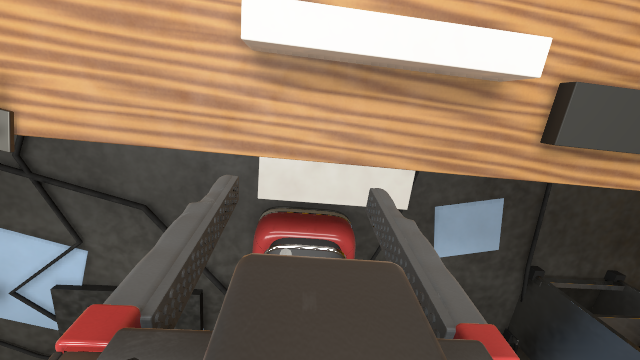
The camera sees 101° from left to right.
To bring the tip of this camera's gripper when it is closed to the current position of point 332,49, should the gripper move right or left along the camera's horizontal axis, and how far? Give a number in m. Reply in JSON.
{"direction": "right", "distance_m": 0.025}

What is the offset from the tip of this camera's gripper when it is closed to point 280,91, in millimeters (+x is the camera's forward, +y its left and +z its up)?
(246, 52, 147)

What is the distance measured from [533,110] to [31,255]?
1.98m

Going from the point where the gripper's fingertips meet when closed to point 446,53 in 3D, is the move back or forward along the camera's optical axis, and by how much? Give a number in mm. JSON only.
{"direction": "forward", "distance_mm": 176}

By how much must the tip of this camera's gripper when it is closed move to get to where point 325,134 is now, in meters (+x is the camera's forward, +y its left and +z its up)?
(0.270, -0.019, 0.084)

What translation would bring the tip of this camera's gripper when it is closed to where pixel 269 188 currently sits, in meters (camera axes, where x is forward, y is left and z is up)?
(0.575, 0.131, -0.015)

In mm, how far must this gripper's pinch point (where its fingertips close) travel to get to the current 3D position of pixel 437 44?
297

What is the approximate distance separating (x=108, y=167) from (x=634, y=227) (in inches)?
106.84

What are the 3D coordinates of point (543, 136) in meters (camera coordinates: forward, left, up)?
(0.460, -0.386, 0.075)

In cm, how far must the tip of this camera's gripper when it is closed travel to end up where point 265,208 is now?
115.9

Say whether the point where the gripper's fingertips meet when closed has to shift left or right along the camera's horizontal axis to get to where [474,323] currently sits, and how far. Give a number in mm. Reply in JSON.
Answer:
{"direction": "right", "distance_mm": 55}

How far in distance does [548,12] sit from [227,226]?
4.258ft

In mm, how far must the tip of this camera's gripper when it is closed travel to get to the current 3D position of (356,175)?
593

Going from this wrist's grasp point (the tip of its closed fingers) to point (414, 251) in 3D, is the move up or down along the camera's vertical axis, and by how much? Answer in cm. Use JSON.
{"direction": "down", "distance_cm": 2.1}

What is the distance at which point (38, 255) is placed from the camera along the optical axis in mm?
1270

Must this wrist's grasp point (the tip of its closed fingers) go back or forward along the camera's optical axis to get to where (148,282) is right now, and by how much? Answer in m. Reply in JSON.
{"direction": "back", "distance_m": 0.090}

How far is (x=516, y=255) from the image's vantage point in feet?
4.82

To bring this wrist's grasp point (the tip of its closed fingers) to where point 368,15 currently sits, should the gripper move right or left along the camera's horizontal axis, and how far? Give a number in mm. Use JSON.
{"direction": "right", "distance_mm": 69}

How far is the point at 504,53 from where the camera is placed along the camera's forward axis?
34.9 centimetres

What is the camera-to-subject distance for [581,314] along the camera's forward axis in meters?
1.22
